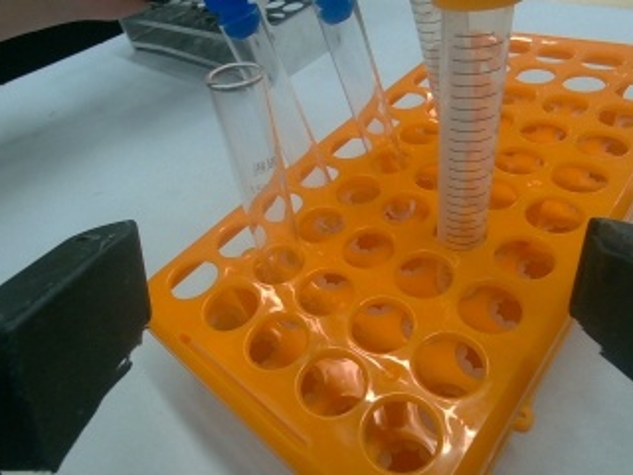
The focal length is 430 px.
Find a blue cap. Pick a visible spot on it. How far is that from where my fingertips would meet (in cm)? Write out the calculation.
Where the fingertips would meet: pixel (361, 262), depth ~ 11.2 cm
Blue cap: pixel (234, 24), depth ~ 13.7 cm
Ahead = object depth - fingertip depth = 13.7 - 11.2 = 2.5 cm
Right of the fingertips ~ -3.9 cm
Down from the fingertips ~ -7.5 cm
Total distance = sqrt(ahead**2 + right**2 + down**2) = sqrt(2.5**2 + (-3.9)**2 + (-7.5)**2) = 8.8 cm
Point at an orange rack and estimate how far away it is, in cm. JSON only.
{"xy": [376, 361], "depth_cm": 12.0}
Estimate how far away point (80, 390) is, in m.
0.07
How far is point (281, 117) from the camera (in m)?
0.16
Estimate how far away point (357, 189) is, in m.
0.18
